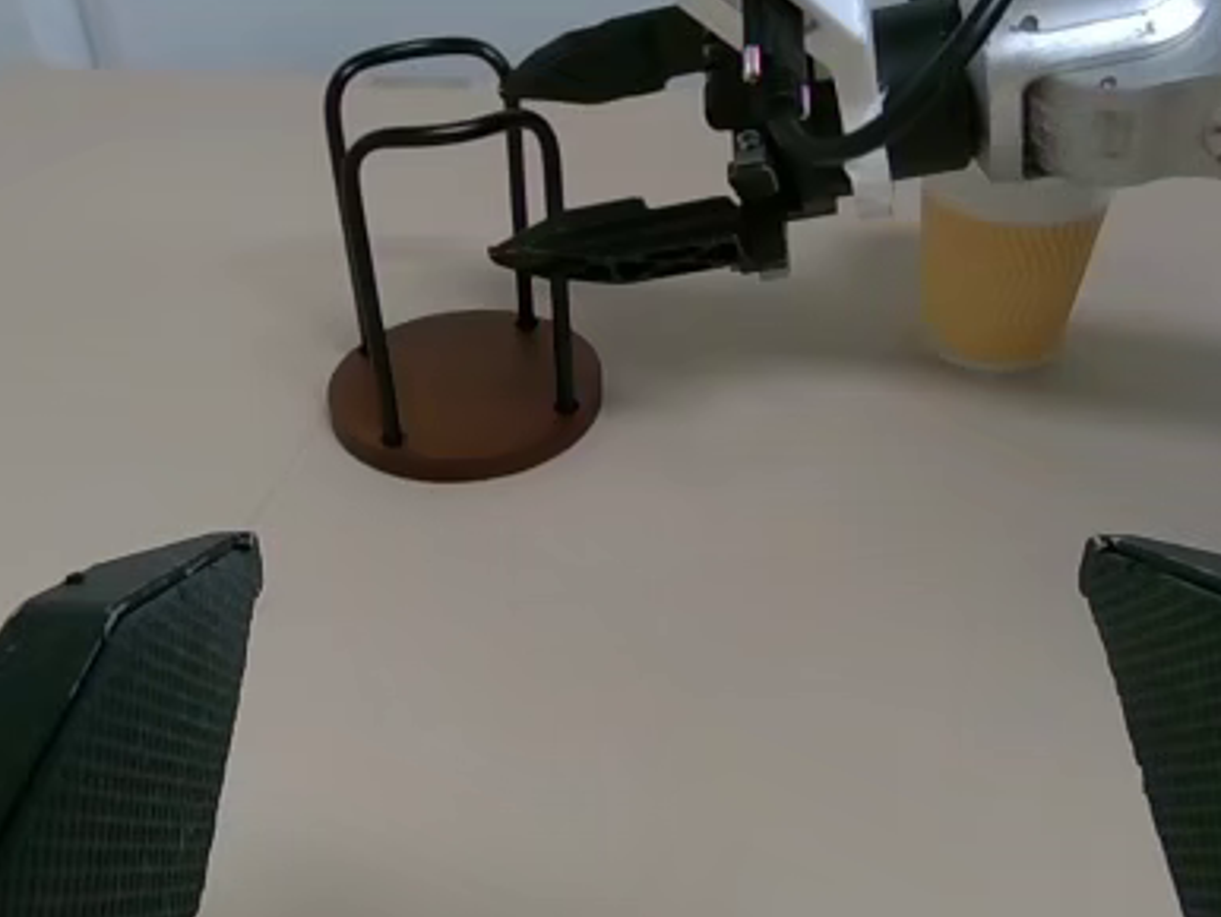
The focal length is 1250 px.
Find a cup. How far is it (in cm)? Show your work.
Pixel: (1001, 245)
Edge pixels: (922, 261), (1081, 284)
Apparent size = sqrt((1081 - 922)**2 + (284 - 261)**2) = 161 px
Actual size ~ 5.5 cm
Distance = focal length * actual size / apparent size = 1250 * 5.5 / 161 = 42.7 cm
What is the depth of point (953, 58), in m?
0.33
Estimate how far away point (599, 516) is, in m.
0.41
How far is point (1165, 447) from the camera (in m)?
0.42
